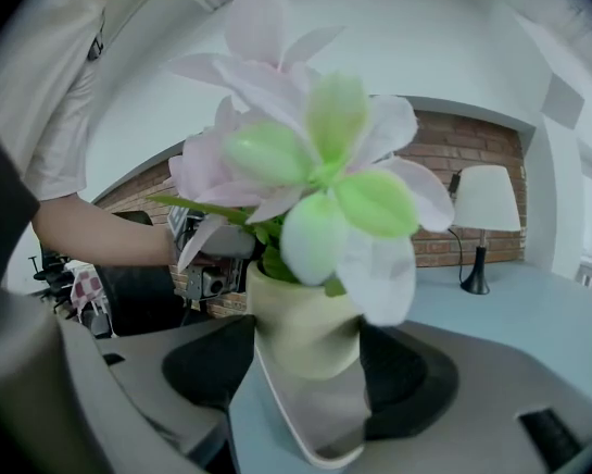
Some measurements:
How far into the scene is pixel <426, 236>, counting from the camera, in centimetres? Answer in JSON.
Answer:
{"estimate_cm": 54.6}
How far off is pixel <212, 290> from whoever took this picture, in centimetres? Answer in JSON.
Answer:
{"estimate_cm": 20.1}
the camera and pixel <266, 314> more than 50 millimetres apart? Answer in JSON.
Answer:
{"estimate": true}
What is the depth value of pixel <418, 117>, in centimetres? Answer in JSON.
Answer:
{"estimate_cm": 47.3}
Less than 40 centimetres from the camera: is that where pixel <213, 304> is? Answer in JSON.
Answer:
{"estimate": false}
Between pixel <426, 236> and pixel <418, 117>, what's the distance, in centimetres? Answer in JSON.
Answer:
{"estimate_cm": 50.0}
